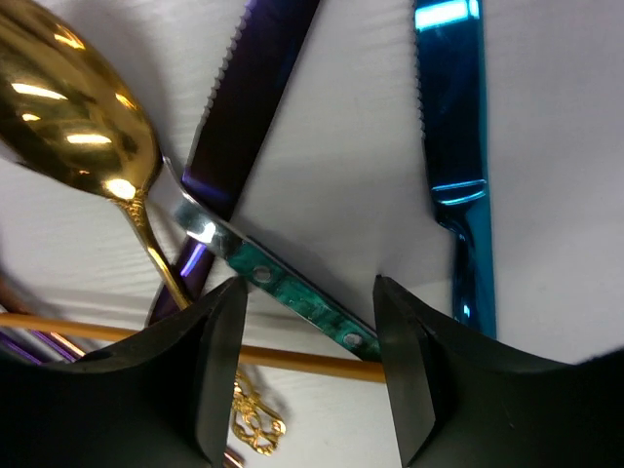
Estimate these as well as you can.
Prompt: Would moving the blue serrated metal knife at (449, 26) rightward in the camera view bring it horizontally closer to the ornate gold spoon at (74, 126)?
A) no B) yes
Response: A) no

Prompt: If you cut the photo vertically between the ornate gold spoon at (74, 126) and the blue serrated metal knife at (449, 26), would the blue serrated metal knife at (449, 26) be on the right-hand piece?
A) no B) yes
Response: B) yes

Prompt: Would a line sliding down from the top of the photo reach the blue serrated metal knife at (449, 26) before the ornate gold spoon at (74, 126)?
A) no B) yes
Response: B) yes

